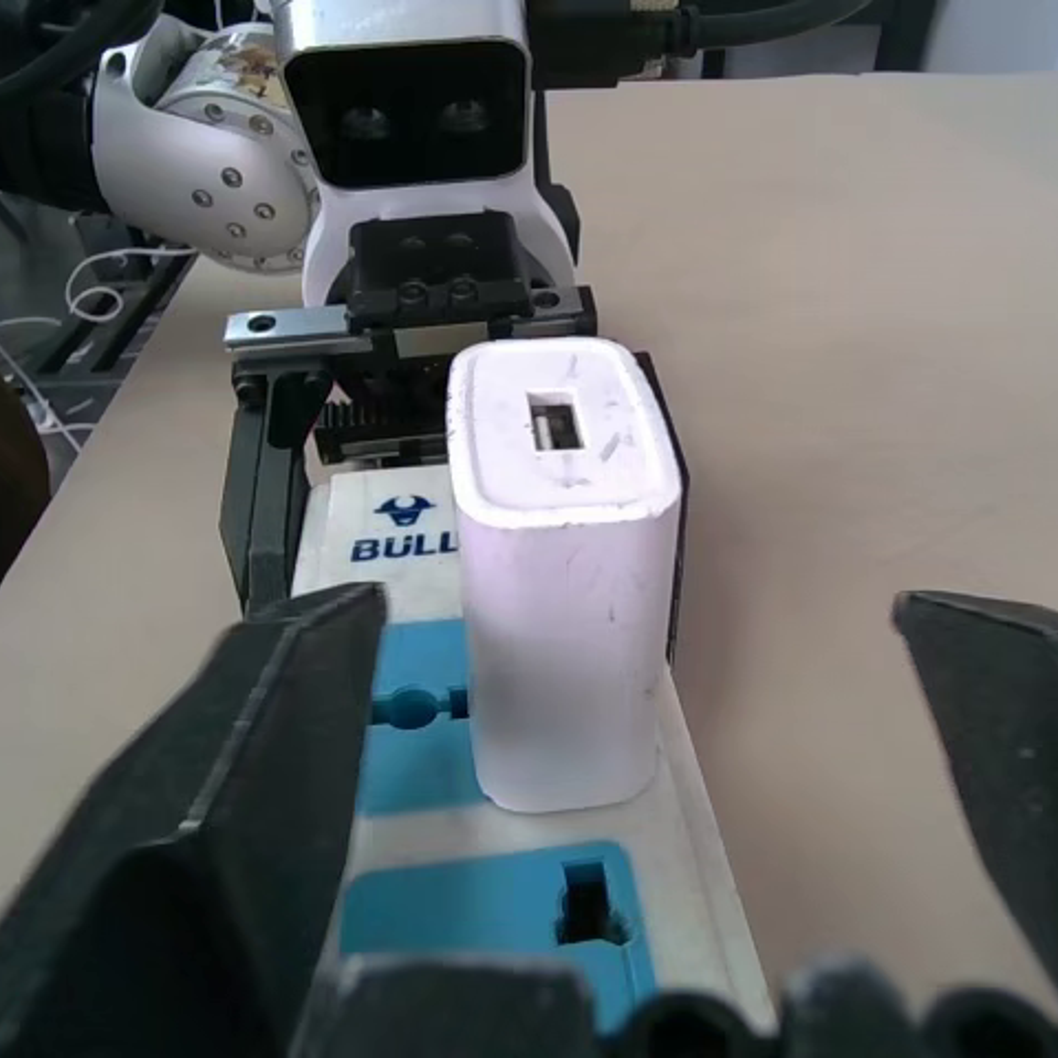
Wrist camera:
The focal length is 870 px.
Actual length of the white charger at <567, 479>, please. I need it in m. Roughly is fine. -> roughly 0.06m
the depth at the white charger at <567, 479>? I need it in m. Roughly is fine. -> roughly 0.10m
